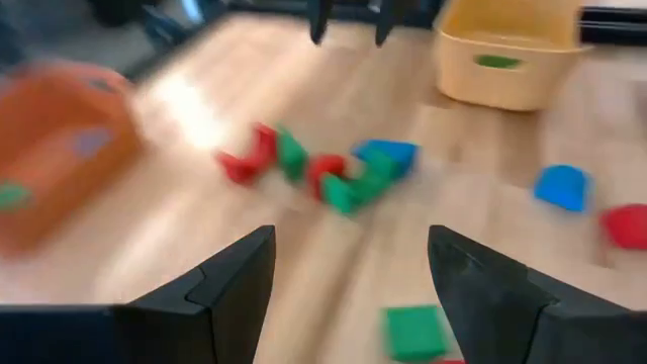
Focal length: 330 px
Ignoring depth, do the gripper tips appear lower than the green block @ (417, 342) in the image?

no

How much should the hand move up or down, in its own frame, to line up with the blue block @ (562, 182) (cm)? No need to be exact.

down 4

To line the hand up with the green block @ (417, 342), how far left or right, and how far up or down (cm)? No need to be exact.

right 4, down 10

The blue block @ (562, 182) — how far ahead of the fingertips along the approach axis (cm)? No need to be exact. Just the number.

16

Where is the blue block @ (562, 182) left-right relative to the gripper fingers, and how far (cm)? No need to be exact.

right 19

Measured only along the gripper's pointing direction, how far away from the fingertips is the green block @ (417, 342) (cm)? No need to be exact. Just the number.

6

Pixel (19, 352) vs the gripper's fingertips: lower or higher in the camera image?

lower

